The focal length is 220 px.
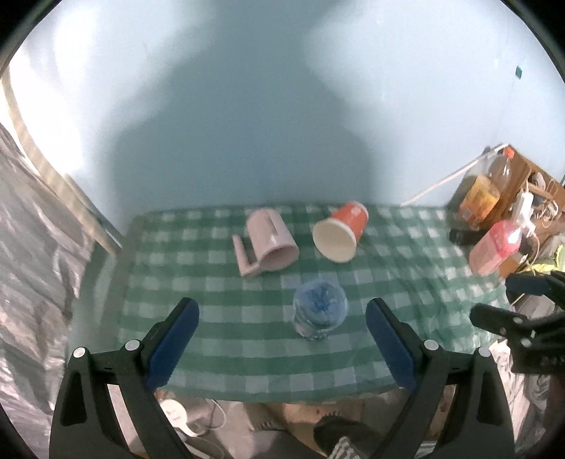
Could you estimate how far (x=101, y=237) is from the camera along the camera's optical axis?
438 mm

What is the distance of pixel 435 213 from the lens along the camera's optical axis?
1.579 feet

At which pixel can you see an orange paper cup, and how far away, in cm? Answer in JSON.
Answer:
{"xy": [340, 232], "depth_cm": 35.8}

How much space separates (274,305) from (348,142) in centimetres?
32.5

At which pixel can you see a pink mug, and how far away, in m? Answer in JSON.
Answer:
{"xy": [266, 241], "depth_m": 0.353}

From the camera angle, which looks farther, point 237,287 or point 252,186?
point 252,186

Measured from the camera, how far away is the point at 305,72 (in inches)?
10.18

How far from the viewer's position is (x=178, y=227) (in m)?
0.456

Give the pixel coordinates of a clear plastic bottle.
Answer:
(320, 311)

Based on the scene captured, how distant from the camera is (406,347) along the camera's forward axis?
0.068 meters

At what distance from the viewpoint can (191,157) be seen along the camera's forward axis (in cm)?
37.8

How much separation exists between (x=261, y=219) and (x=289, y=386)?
0.284m

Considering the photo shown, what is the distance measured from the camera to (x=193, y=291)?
0.370 m

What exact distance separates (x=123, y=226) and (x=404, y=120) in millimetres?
756

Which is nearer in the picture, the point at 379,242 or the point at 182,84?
the point at 182,84

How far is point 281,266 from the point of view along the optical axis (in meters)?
0.395

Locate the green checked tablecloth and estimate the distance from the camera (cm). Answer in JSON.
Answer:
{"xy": [226, 332], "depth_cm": 32.9}

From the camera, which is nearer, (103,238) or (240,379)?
(240,379)

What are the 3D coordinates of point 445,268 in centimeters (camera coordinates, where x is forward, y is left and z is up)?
(38.5, -37.5, -7.0)

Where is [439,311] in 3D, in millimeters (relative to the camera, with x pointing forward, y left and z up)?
(329, -317, -148)

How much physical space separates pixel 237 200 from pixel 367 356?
411 millimetres
